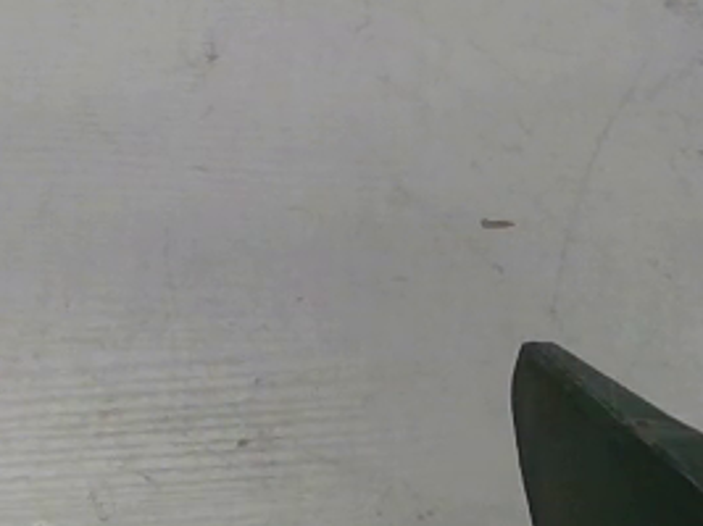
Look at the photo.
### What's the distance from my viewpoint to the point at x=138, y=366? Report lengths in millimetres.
353

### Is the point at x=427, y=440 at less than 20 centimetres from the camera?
No

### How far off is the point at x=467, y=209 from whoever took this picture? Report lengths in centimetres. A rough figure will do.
39

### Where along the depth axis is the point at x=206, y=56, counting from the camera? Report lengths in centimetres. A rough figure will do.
39

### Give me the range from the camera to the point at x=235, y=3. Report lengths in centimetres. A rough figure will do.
40

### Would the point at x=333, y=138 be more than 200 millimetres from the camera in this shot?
Yes

